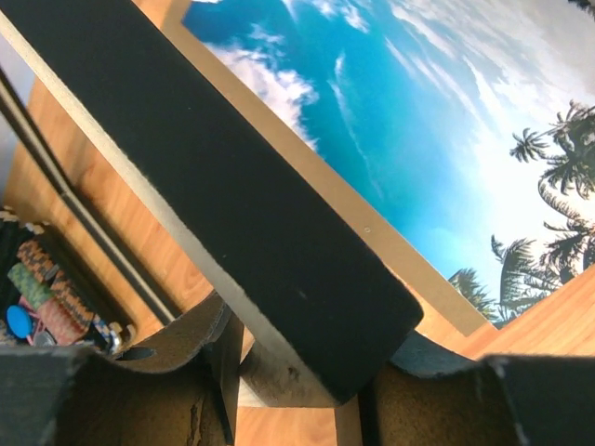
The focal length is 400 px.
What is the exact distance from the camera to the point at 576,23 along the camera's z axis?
0.258m

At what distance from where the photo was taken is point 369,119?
32.8 cm

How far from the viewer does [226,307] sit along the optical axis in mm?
100

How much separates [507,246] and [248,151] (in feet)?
0.923

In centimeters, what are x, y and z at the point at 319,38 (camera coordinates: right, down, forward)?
(1.8, -15.3, 33.4)

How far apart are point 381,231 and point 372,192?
3.4cm

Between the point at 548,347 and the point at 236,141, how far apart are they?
0.324 metres

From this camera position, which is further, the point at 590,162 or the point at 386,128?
the point at 386,128

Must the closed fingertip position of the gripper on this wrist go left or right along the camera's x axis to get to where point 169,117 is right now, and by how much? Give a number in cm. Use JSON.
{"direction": "left", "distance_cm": 2.1}

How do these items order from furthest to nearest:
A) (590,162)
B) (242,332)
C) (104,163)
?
(104,163) → (590,162) → (242,332)

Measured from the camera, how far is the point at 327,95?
0.340m

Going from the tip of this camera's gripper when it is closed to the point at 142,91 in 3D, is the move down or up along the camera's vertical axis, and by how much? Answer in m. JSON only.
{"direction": "up", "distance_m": 0.044}

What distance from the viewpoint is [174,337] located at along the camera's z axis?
0.266 feet

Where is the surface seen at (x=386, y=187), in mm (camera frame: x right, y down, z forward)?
(73, -29, 333)

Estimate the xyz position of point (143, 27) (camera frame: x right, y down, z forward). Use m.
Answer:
(-0.032, -0.040, 0.082)

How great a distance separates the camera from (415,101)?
0.310m

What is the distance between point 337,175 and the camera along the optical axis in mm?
350

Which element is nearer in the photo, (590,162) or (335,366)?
(335,366)

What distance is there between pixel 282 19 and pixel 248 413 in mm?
409

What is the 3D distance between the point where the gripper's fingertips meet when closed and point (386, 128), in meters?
0.212

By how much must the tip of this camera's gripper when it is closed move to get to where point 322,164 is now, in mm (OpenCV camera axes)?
(24, -70, 205)

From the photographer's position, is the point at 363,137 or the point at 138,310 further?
the point at 138,310

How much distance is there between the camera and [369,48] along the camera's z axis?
0.318 m

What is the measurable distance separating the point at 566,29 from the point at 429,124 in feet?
0.333

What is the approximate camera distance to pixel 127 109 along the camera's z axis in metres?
0.075

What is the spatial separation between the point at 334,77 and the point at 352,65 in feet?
0.058

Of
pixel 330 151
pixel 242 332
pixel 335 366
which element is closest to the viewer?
pixel 335 366
